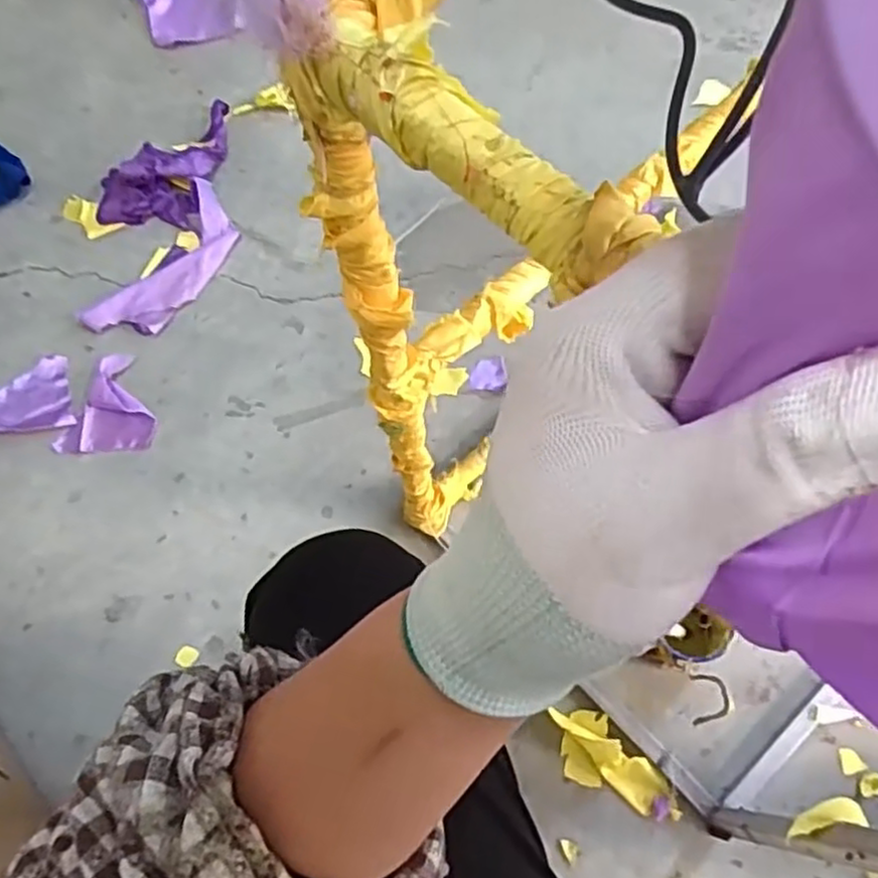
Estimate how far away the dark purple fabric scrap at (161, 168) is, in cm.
119.9
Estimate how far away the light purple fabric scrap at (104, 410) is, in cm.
103.6
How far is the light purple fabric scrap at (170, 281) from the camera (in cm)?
114.0
